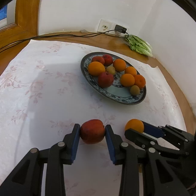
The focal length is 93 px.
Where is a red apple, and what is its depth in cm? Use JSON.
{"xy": [92, 131], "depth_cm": 10.5}
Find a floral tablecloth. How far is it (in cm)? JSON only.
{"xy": [35, 90], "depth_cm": 14.7}
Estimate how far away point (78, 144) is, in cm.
12.4
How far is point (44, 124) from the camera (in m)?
0.124
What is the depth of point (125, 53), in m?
0.356
